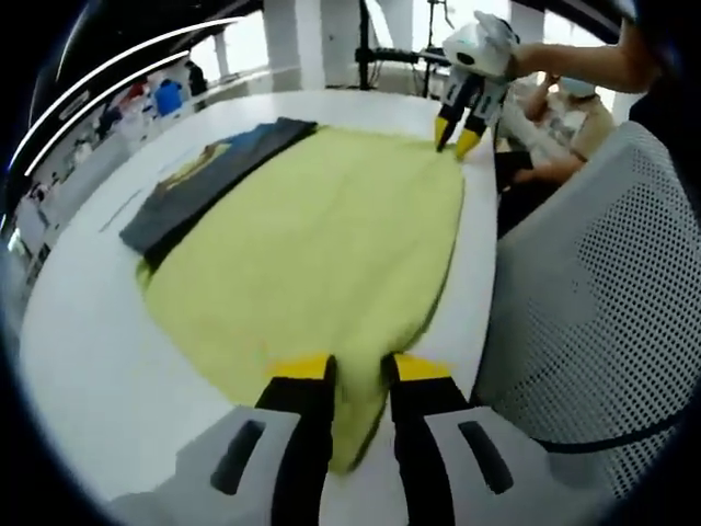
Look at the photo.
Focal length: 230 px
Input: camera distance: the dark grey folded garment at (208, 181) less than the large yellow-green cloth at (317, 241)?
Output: Nope
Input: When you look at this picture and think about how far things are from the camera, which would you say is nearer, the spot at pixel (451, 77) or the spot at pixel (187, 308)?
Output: The spot at pixel (187, 308)
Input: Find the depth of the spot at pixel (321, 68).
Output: About 313.3 cm
